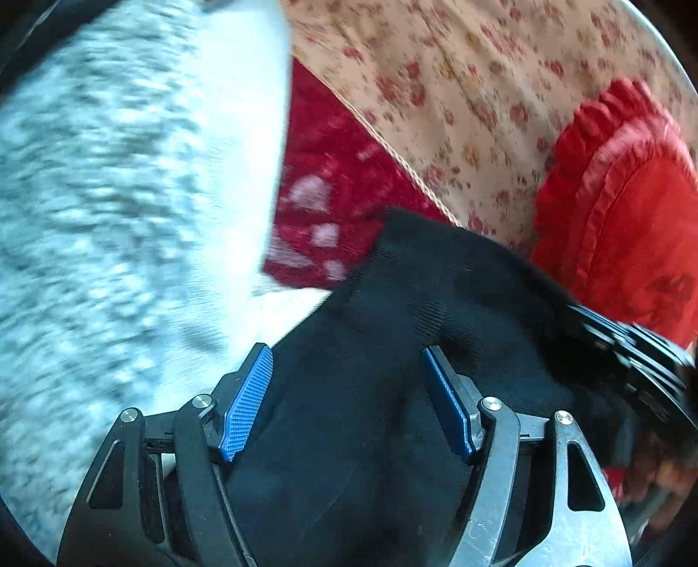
Give me the depth of the surface at column 155, row 118. Give it in millimeters. Digits only.
=> 72
Estimate the camera's range to the surface at column 285, row 100. Give it in millimeters. Digits only.
=> 132
Depth-wise, which is further back, the surface at column 500, row 421 or the surface at column 546, row 151?
=> surface at column 546, row 151
I'm checking: the surface at column 360, row 158 further than 400 mm from the camera? Answer yes or no.
=> No
So how far away from us is the surface at column 360, row 217 in this picture in millimeters? Digits only.
=> 182
So how far away from us is the surface at column 292, row 145 in this picture in millimeters? Digits only.
=> 158
